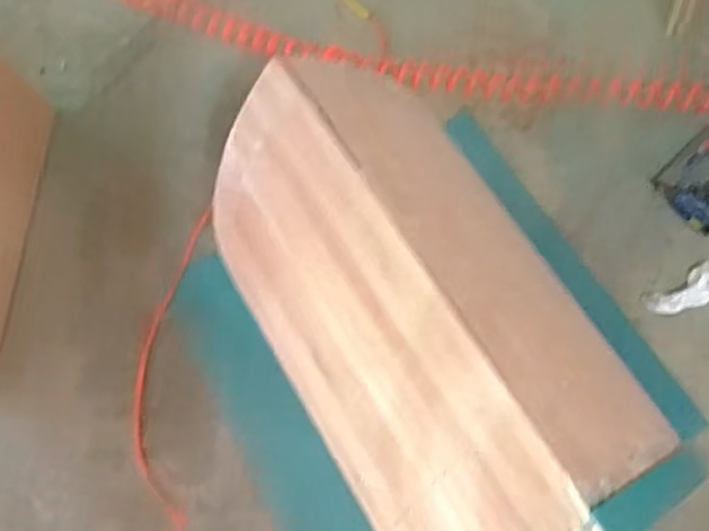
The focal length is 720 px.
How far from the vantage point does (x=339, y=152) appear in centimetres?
102.0

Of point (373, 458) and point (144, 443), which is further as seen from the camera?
point (144, 443)

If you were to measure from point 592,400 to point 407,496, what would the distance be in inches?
11.66

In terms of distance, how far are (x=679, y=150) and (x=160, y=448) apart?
129.0 centimetres

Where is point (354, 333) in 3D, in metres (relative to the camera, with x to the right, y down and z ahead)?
(0.002, 0.098, 1.043)

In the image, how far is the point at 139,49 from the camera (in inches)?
74.51

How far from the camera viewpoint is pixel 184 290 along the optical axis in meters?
1.64

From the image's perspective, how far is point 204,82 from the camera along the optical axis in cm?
182.8

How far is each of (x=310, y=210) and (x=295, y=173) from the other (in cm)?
5.9

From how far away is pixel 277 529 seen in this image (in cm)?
140.6

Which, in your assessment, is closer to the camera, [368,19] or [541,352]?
[541,352]

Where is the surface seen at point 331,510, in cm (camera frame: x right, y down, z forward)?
(-4.0, 47.1, 138.6)

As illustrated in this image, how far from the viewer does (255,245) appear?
120.8cm

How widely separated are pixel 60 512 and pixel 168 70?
3.396ft

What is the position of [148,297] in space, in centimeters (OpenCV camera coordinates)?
(-44.6, 7.1, 165.8)

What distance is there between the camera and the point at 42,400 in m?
1.60

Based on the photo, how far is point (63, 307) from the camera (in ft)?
5.51

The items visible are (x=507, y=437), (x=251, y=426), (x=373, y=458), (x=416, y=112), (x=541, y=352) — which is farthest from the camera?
(x=251, y=426)

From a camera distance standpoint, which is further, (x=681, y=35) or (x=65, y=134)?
(x=65, y=134)

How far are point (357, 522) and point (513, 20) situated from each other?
121.4 cm

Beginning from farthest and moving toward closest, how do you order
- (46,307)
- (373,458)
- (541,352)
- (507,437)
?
(46,307), (373,458), (541,352), (507,437)

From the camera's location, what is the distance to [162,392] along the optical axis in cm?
156.4

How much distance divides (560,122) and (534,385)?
0.93m
